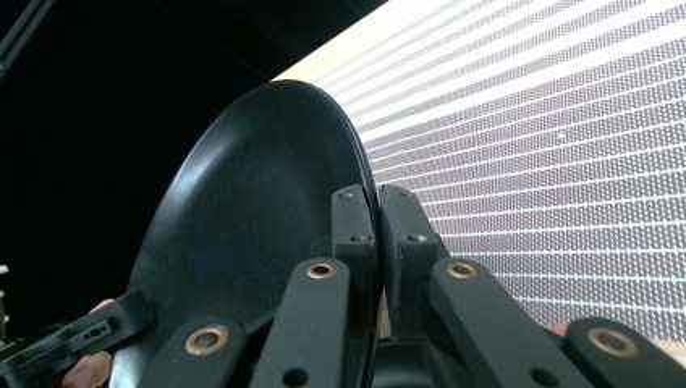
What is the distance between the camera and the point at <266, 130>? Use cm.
19.8 cm
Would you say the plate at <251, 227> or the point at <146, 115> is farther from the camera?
The point at <146, 115>
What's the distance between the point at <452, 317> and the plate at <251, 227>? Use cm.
15.3 cm
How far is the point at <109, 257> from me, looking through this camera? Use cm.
115.1 cm
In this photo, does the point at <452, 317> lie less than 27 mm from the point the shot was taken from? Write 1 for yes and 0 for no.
0
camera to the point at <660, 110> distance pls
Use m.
0.176 m
